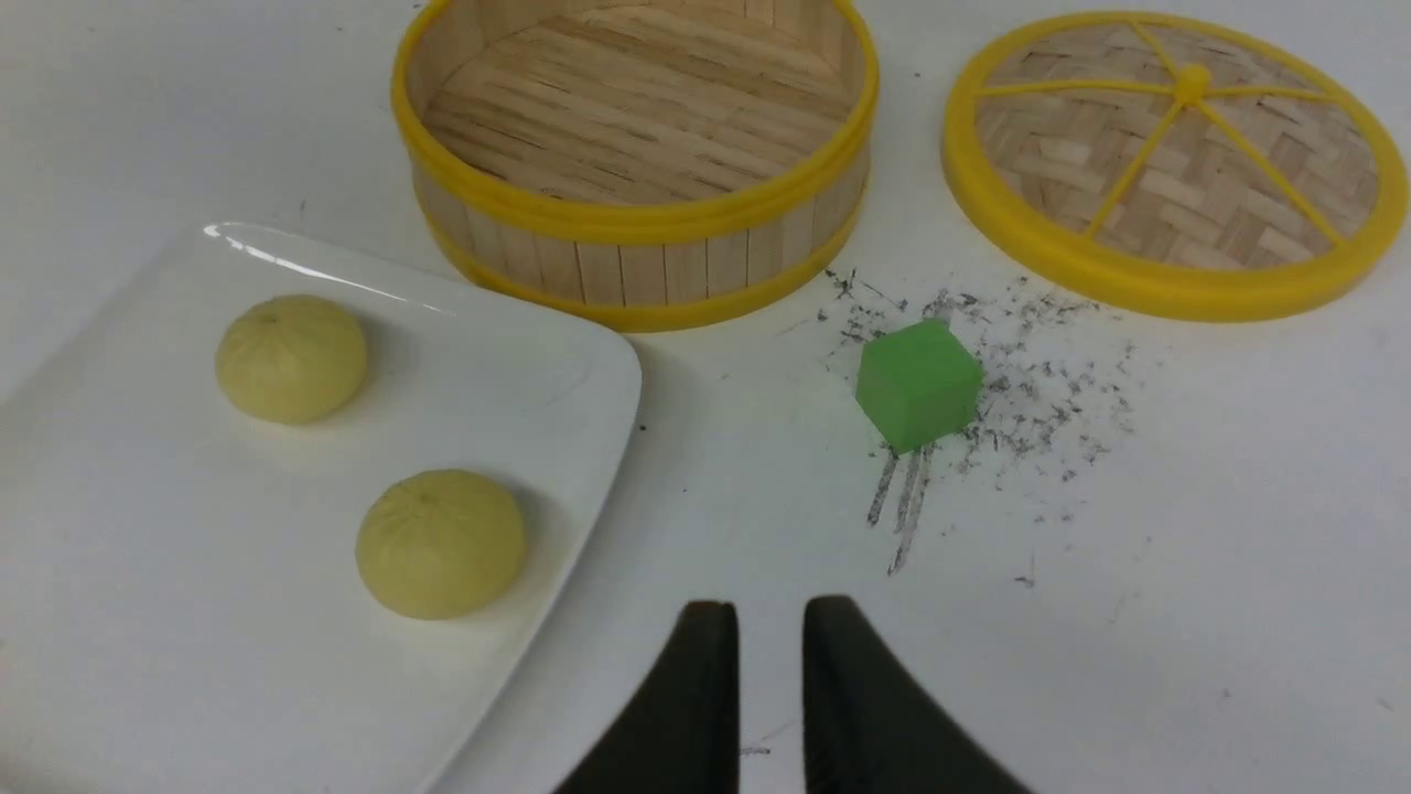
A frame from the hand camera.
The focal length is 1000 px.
**Question:** Were the photo reflected across its vertical midline, where would the green block at <918, 376> end up, right or left?
**Answer:** left

**Question:** Would tapping the glossy white plate at <213, 671> from the left move it closer to the middle of the image?
**Answer:** yes

